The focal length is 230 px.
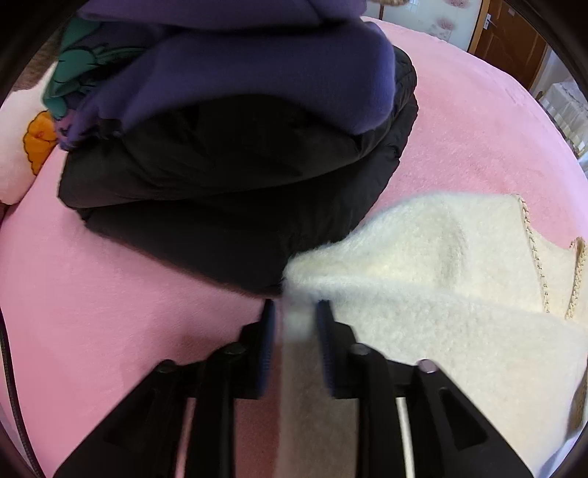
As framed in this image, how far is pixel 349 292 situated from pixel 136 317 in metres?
0.120

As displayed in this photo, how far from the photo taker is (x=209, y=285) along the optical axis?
113mm

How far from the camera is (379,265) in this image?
111 millimetres

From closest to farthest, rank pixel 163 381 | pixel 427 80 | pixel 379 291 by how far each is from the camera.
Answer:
pixel 163 381 → pixel 379 291 → pixel 427 80

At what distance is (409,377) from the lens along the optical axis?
64mm

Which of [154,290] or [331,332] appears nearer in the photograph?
[331,332]

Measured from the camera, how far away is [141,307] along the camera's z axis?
0.108 m

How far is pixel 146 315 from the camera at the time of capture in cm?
10.7

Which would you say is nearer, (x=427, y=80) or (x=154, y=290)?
(x=154, y=290)

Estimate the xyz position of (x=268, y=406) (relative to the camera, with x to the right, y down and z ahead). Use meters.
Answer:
(-0.012, 0.076, 0.091)

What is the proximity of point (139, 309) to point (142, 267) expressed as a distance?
0.026 m

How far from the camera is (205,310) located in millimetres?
109

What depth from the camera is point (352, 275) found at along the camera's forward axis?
10.9cm

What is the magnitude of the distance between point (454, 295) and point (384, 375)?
2.97 inches

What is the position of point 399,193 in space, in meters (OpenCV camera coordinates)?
(0.067, -0.036, 0.131)

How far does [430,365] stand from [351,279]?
0.187 feet

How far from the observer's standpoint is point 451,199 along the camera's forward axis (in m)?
0.126
